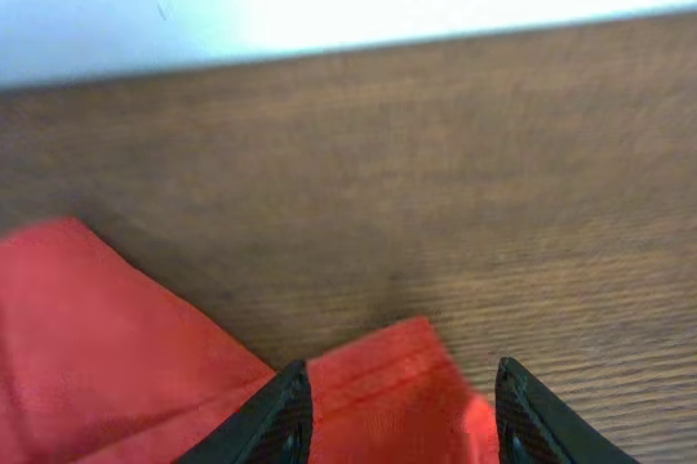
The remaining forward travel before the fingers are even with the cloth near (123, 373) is 0.01 metres.
